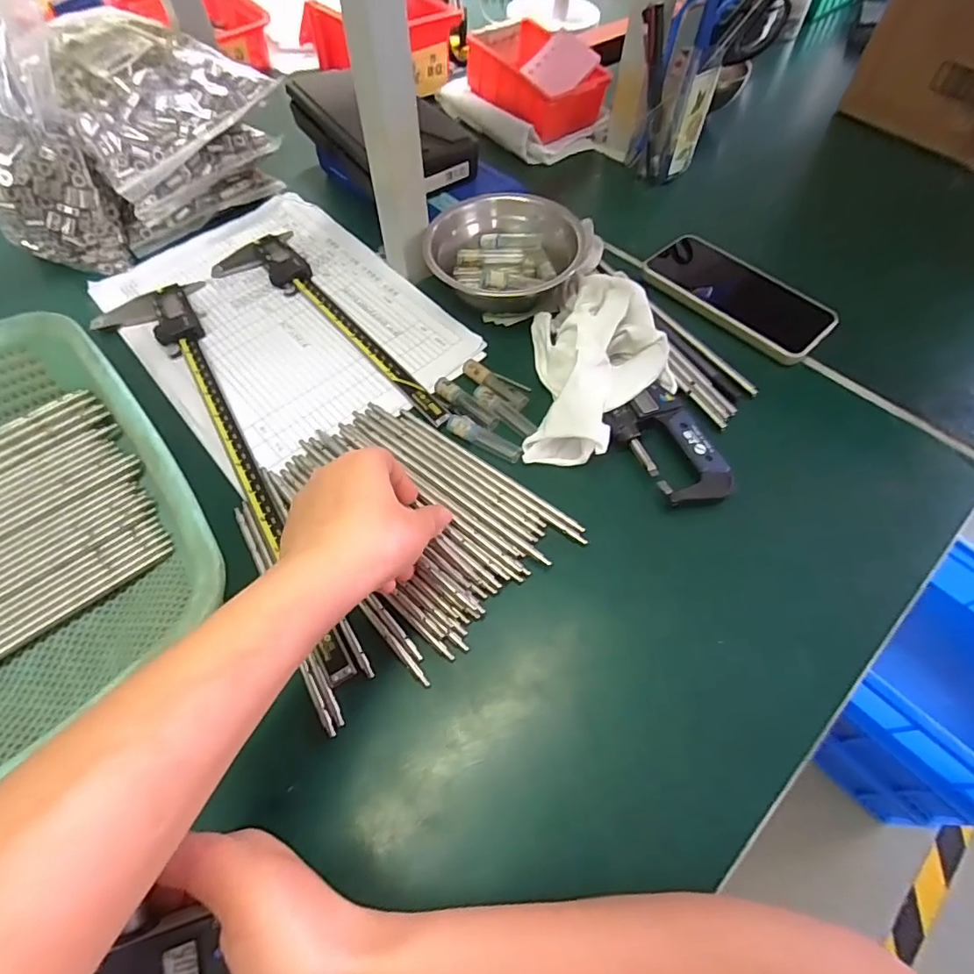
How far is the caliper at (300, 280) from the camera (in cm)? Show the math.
Edges: (222, 258), (449, 412)
True size ≈ 22.8 cm
Apparent size = sqrt((449 - 222)^2 + (412 - 258)^2) = 274 px
Focal length ≈ 530 px
Distance from the camera = focal length * true size / apparent size = 530 * 22.8 / 274 = 44.1 cm
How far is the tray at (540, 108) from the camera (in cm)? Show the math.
Edges: (469, 44), (600, 113)
True size ≈ 16.9 cm
Apparent size = sqrt((600 - 469)^2 + (113 - 44)^2) = 148 px
Distance from the camera = focal length * true size / apparent size = 530 * 16.9 / 148 = 60.5 cm
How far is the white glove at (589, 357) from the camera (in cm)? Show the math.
Edges: (585, 277), (585, 463)
True size ≈ 14.0 cm
Apparent size = 463 - 277 = 186 px
Distance from the camera = focal length * true size / apparent size = 530 * 14.0 / 186 = 39.9 cm
